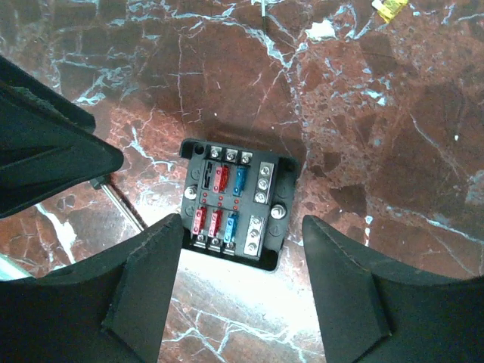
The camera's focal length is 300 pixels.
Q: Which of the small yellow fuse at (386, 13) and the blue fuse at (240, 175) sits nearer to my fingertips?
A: the blue fuse
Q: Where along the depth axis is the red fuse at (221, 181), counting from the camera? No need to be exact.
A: 22 cm
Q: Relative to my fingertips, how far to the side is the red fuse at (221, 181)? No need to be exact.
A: 1 cm left
